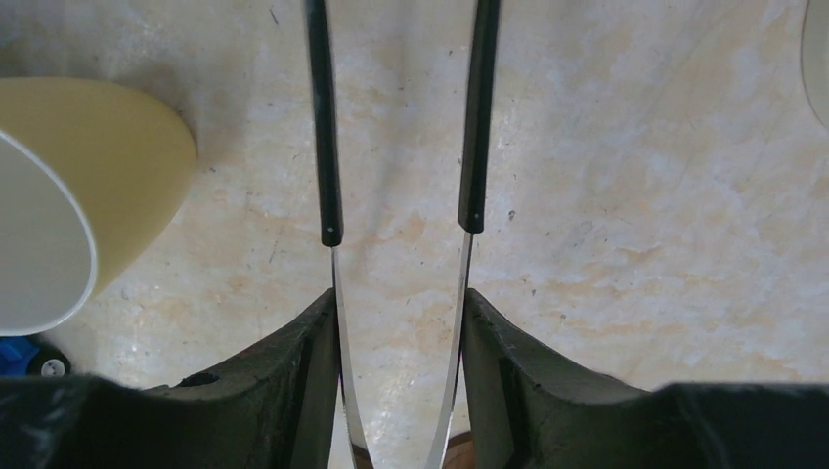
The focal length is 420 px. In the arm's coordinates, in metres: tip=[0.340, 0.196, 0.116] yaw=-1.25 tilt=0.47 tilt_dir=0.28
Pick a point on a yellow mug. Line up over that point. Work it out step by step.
Yellow mug: at (96, 144)
Going straight down, the gripper lands at: (403, 206)
Gap right in the image ≈ -0.103 m
Gap up in the image ≈ 0.050 m
Image right, in the arm's axes = (cos(yaw), sin(yaw)) = (cos(-1.25), sin(-1.25)) = (0.315, -0.949)
Image up, in the arm's axes = (-sin(yaw), cos(yaw)) = (0.949, 0.315)
Move = gap right × image right + gap up × image up = -0.103 × (0.315, -0.949) + 0.050 × (0.949, 0.315) = (0.015, 0.113) m
Target = tip + move = (0.340, 0.196) + (0.015, 0.113) = (0.355, 0.309) m
Length of the move = √(0.015² + 0.113²) = 0.114 m
Already lined up (within 0.02 m)? 0.114 ≥ 0.02, so no
